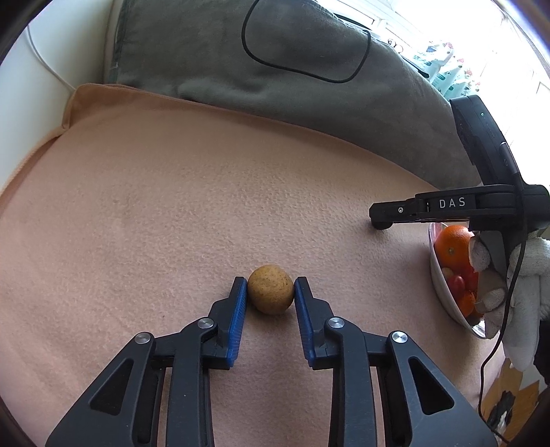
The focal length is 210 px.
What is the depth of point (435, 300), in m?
0.17
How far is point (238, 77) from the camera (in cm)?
21.9
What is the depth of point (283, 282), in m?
0.12
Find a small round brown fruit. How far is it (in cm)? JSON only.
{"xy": [271, 288], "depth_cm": 11.1}
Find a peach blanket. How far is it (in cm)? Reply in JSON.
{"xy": [172, 206], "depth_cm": 14.3}
